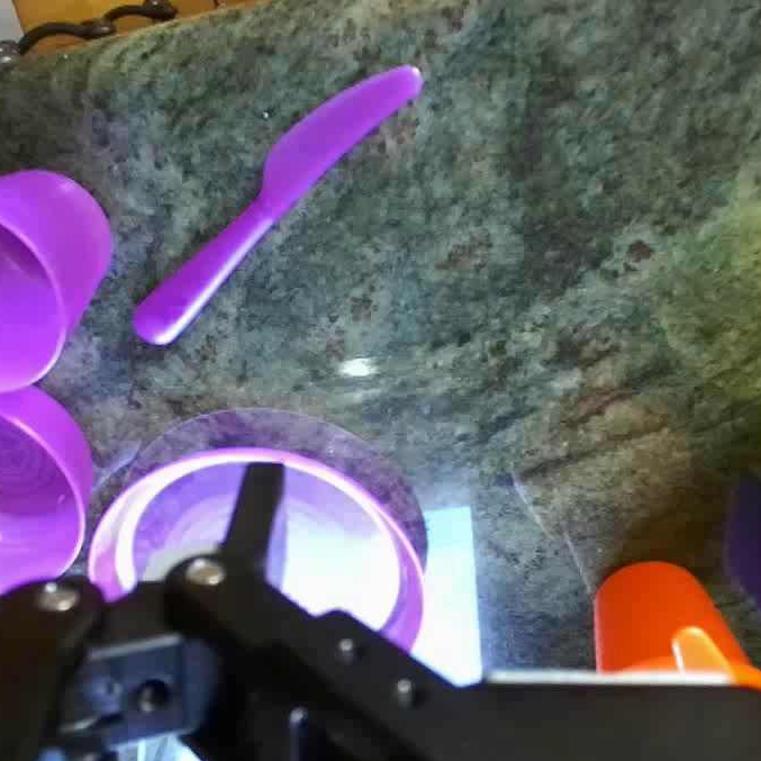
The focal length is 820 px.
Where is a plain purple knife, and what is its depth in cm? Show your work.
Pixel: (316, 142)
Opposite edges: (136, 330), (396, 67)
Apparent size = √((396 - 136)² + (330 - 67)²) = 370 px
Real size ≈ 16.6 cm
Distance = focal length · real size / apparent size = 820 · 16.6 / 370 = 36.8 cm
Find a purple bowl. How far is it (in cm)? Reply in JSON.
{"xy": [341, 565], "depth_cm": 45.6}
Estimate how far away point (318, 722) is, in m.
0.088
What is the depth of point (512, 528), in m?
0.436
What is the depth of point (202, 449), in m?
0.429
